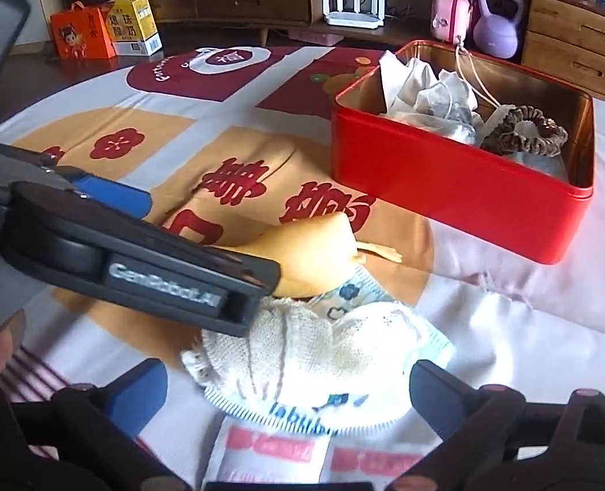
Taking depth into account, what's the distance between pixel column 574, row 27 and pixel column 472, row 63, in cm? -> 122.9 cm
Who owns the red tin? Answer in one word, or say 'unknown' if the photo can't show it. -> Unknown
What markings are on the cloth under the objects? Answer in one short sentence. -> The cloth has dark red Chinese characters and flower shapes on orange patches.
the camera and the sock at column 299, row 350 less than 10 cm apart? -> no
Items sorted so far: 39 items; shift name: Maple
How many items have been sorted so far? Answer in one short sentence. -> So far, 39 items have been sorted.
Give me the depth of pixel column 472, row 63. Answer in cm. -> 35.8 cm
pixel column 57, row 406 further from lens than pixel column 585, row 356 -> no
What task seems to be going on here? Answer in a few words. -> Picking up or sorting small items
